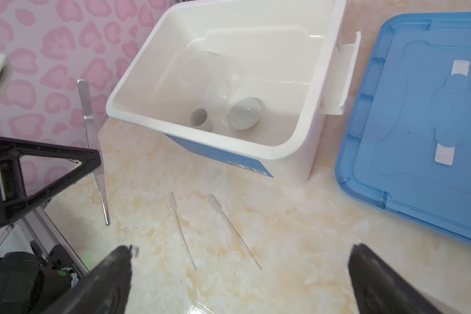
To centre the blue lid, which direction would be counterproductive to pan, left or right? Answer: left
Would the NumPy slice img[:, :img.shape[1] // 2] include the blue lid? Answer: no
